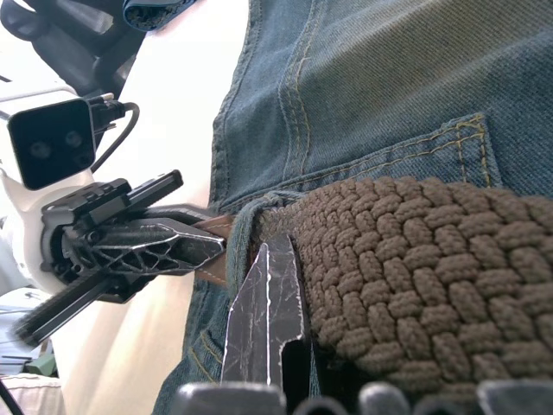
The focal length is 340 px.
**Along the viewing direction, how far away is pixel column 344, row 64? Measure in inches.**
Approximately 6.3 in.

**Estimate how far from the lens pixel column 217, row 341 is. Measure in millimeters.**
The camera is 152 mm from pixel column 217, row 341.

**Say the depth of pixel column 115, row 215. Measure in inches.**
It's about 6.7 in away.

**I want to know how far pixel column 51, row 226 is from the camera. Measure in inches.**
The camera is 6.5 in from pixel column 51, row 226.

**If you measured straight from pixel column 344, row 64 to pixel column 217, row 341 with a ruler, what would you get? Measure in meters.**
Looks like 0.140 m.

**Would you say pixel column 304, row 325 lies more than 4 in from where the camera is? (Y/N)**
N

